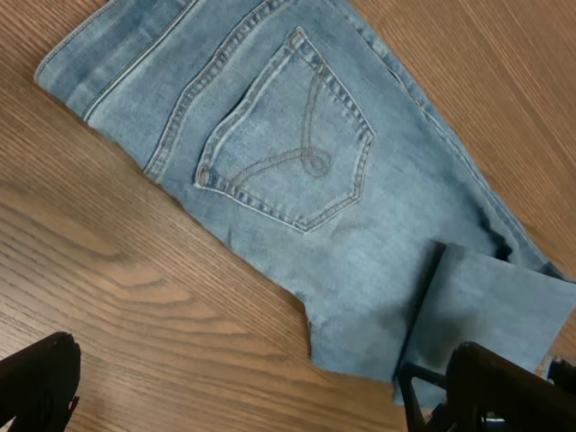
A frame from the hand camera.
Name the horizontal side of the back pocket, as seen in the picture, where the gripper is.
=> Left.
Would the gripper fingertips overshoot the back pocket given a forward move of 20 cm?
=> No.
Using the wrist camera's axes, express the position of the denim at pixel <267, 109> relative to the back pocket at pixel <285, 154> as left/right, up/down and forward/back distances. (Unit: centimetres) Roughly is fine.
=> Left: 2 cm; up: 3 cm; back: 1 cm.
